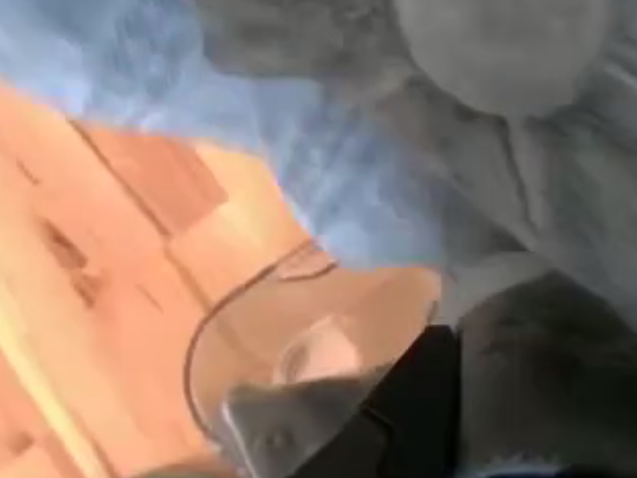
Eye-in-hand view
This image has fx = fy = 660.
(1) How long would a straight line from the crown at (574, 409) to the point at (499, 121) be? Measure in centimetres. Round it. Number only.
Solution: 4
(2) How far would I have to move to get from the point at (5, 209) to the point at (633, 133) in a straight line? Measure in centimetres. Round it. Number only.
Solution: 34
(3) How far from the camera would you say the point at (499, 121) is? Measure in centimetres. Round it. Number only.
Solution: 9
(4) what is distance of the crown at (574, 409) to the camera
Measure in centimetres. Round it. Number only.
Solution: 7
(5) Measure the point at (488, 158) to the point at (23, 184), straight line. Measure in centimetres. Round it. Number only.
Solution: 32
